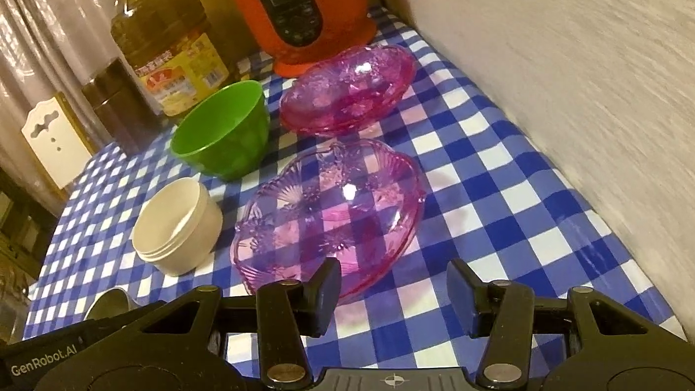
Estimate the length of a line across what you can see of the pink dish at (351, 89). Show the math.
True size ≈ 18.0 cm
Edges: (282, 122), (415, 60)
Size in pixels = √((415 − 282)² + (122 − 60)²) = 147 px
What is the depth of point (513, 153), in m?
0.348
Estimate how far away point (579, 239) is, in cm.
26.5
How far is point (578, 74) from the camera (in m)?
0.235
